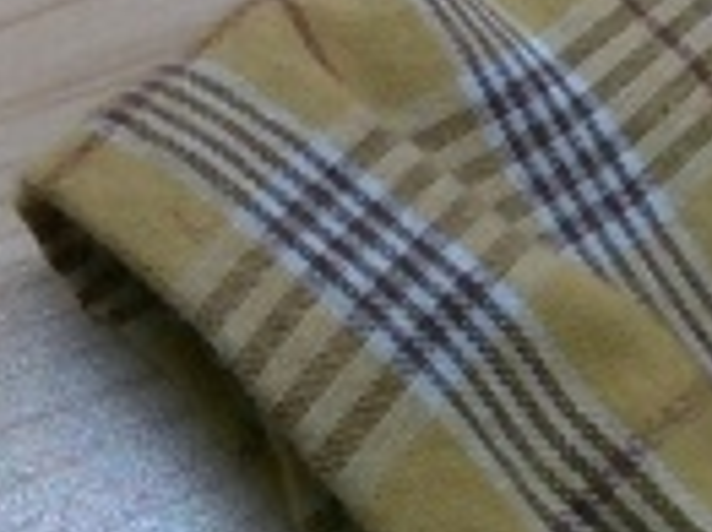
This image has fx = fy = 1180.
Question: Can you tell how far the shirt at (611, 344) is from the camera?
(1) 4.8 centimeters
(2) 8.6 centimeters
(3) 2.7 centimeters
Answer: 2

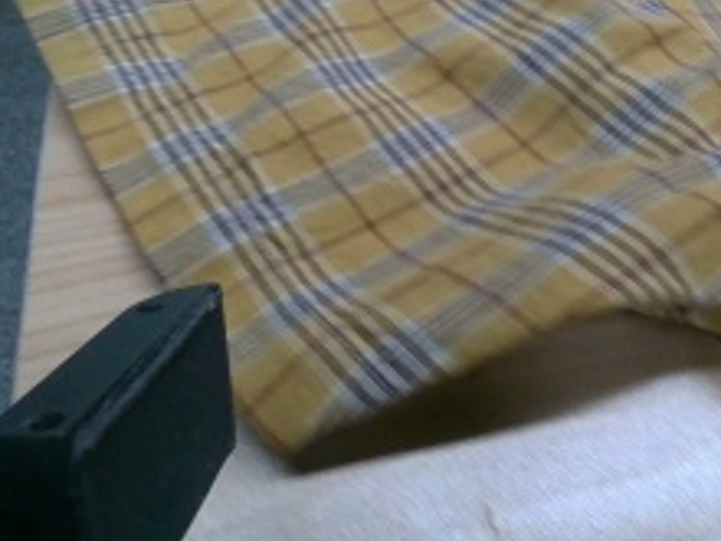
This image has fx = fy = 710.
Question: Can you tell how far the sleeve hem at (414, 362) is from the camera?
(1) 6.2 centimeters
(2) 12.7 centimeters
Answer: 2

